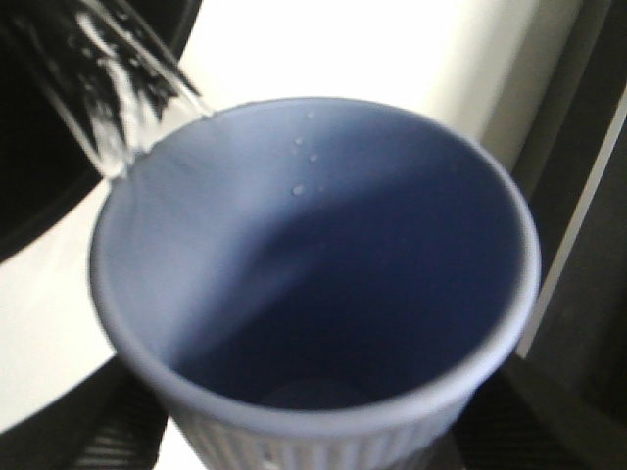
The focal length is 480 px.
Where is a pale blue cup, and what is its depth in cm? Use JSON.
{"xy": [313, 284], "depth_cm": 16.2}
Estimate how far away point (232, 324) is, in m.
0.15
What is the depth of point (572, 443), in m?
0.07
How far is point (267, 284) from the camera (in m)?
0.16
